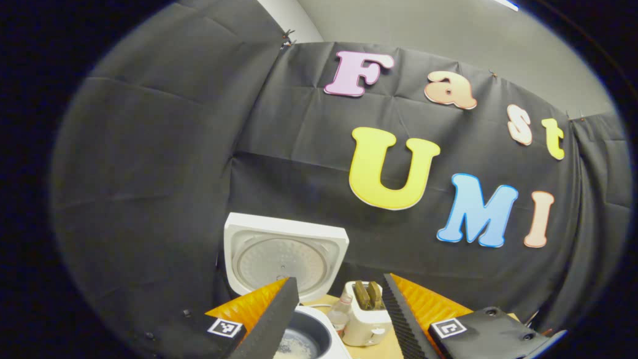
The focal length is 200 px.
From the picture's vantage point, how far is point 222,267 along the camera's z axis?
2.830ft

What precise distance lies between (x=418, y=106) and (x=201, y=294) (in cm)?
146.3

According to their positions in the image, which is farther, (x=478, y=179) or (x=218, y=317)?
(x=478, y=179)

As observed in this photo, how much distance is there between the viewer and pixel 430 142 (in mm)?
687

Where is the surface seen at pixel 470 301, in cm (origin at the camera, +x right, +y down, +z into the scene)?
(69.7, 64.9, 52.6)

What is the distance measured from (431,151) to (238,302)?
802 millimetres

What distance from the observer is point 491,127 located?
21.74 inches

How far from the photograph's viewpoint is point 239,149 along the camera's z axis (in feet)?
3.09

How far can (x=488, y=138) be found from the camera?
56.1cm

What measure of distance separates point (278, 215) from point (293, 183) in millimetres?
177

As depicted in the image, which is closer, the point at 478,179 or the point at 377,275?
the point at 478,179

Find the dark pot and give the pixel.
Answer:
[299, 343]

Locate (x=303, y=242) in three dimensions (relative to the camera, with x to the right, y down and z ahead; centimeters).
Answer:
(-3.5, 14.8, 39.0)

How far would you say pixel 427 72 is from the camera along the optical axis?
2.295 ft

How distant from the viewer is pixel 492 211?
53.9 cm

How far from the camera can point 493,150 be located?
21.67 inches

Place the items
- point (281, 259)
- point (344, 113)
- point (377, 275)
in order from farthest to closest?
1. point (344, 113)
2. point (377, 275)
3. point (281, 259)

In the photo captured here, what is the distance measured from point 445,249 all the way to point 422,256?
10.1 centimetres
